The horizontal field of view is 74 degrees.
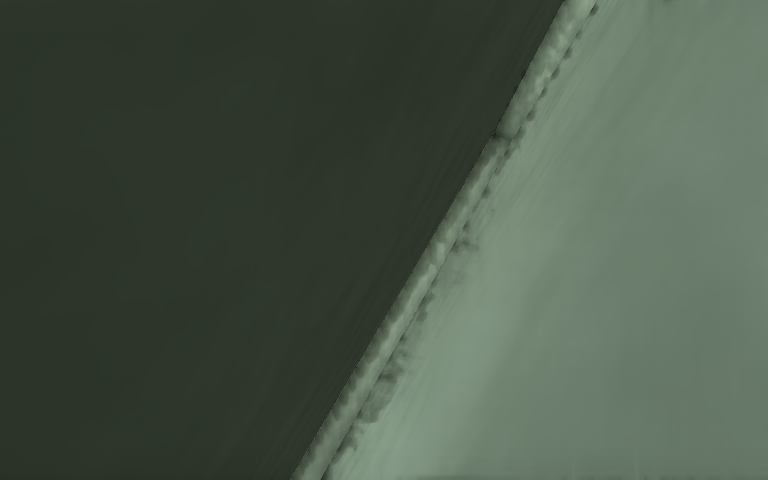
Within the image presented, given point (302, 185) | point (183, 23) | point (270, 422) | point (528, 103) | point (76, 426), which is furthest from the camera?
point (528, 103)

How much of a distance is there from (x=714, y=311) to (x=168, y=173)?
10.7 centimetres

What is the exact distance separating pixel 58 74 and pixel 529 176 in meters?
0.464

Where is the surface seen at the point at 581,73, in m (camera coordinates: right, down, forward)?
(0.226, -0.190, 0.585)

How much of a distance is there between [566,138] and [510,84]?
115.7 cm

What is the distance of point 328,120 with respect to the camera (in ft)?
0.635

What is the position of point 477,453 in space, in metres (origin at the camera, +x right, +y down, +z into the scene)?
(0.028, 0.063, 0.151)

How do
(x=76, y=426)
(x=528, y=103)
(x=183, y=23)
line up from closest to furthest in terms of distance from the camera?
(x=183, y=23) < (x=76, y=426) < (x=528, y=103)

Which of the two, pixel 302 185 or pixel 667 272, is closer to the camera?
pixel 667 272

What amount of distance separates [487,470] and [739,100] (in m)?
0.105

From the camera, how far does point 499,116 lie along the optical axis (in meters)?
2.057

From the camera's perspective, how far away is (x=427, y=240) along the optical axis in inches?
77.08

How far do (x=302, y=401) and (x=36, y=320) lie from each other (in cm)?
64.3

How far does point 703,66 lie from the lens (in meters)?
0.147

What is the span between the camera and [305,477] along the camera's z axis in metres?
1.992

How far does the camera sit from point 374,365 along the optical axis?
2163mm

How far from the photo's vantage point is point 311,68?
155mm

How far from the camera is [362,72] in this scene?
0.201 m

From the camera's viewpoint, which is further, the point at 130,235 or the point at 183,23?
the point at 130,235

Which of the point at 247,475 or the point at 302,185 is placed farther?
the point at 247,475

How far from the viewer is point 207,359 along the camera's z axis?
0.212 meters

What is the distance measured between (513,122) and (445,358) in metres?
2.303

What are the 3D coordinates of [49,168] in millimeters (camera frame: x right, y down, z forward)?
(-54, -12, 82)
